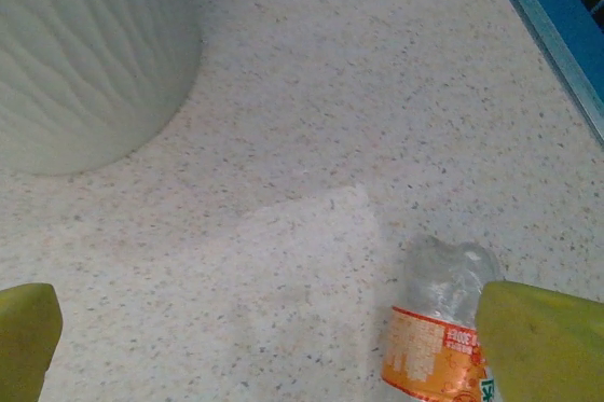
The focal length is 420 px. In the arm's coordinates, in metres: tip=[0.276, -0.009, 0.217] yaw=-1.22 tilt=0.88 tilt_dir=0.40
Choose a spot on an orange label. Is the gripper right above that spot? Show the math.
Orange label: at (437, 332)
Where the gripper would land: (287, 325)
Offset right in the picture: about 0.080 m
Offset up in the picture: about -0.006 m
Picture right, in the arm's axes = (cos(yaw), sin(yaw)) = (cos(-1.22), sin(-1.22)) = (0.344, -0.939)
Picture up, in the arm's axes = (-sin(yaw), cos(yaw)) = (0.939, 0.344)
Move = offset right * picture right + offset up * picture up = 0.080 * (0.344, -0.939) + (-0.006) * (0.939, 0.344) = (0.022, -0.077) m
Goal = tip + move = (0.276, -0.009) + (0.022, -0.077) = (0.298, -0.086) m
Distance to move = sqrt(0.022^2 + (-0.077)^2) = 0.080 m
Lined up (within 0.02 m)? 0.080 >= 0.02, so no
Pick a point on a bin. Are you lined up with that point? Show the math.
Bin: at (54, 46)
Where the gripper would land: (287, 325)
Offset right in the picture: about -0.104 m
Offset up in the picture: about 0.120 m
Picture right, in the arm's axes = (cos(yaw), sin(yaw)) = (cos(-1.22), sin(-1.22)) = (0.344, -0.939)
Picture up, in the arm's axes = (-sin(yaw), cos(yaw)) = (0.939, 0.344)
Move = offset right * picture right + offset up * picture up = -0.104 * (0.344, -0.939) + 0.120 * (0.939, 0.344) = (0.077, 0.139) m
Goal = tip + move = (0.276, -0.009) + (0.077, 0.139) = (0.353, 0.130) m
Distance to move = sqrt(0.077^2 + 0.139^2) = 0.159 m
Lined up (within 0.02 m)? 0.159 >= 0.02, so no
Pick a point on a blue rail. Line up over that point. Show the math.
Blue rail: at (534, 3)
Where the gripper would land: (287, 325)
Offset right in the picture: about 0.227 m
Offset up in the picture: about 0.259 m
Picture right, in the arm's axes = (cos(yaw), sin(yaw)) = (cos(-1.22), sin(-1.22)) = (0.344, -0.939)
Picture up, in the arm's axes = (-sin(yaw), cos(yaw)) = (0.939, 0.344)
Move = offset right * picture right + offset up * picture up = 0.227 * (0.344, -0.939) + 0.259 * (0.939, 0.344) = (0.321, -0.124) m
Goal = tip + move = (0.276, -0.009) + (0.321, -0.124) = (0.597, -0.133) m
Distance to move = sqrt(0.321^2 + (-0.124)^2) = 0.344 m
Lined up already (within 0.02 m)? 0.344 >= 0.02, so no
